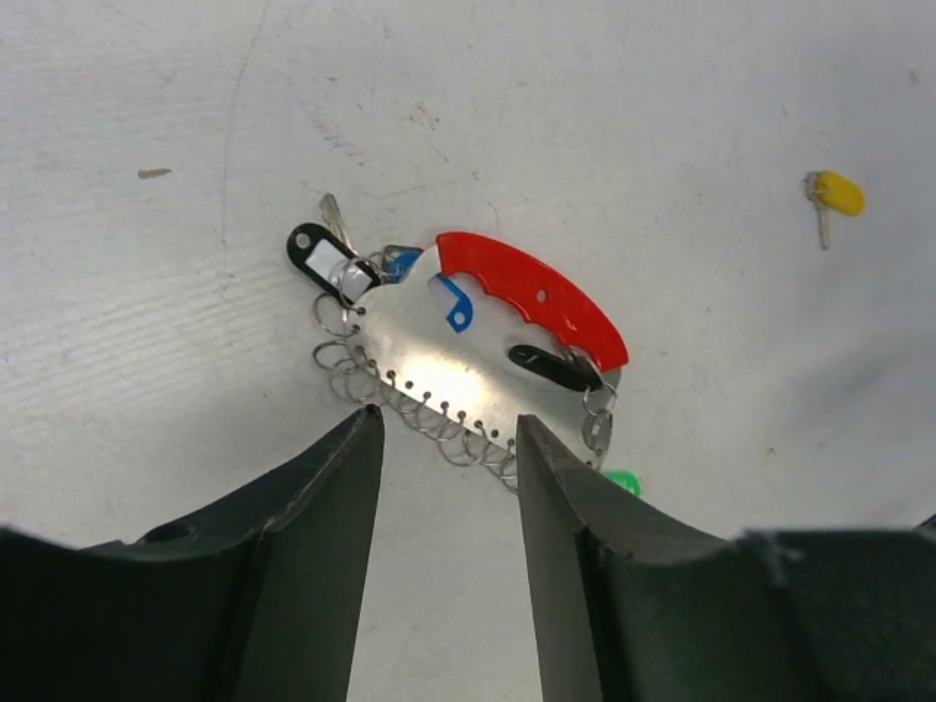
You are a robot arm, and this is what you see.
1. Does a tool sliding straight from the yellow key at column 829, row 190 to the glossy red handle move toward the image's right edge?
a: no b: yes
a
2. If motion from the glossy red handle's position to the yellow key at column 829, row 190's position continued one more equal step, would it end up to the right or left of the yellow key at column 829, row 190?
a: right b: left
a
